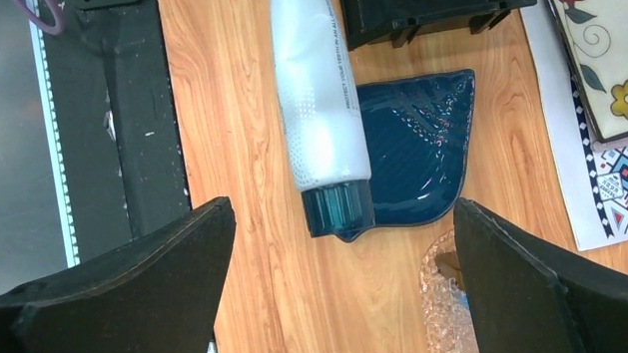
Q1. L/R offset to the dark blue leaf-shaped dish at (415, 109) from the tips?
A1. Right 0.078 meters

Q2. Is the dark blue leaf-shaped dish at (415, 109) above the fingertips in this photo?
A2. Yes

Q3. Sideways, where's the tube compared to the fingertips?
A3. Left 0.005 meters

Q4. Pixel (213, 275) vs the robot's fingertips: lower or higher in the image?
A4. Lower

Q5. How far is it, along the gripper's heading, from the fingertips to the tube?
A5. 0.044 meters

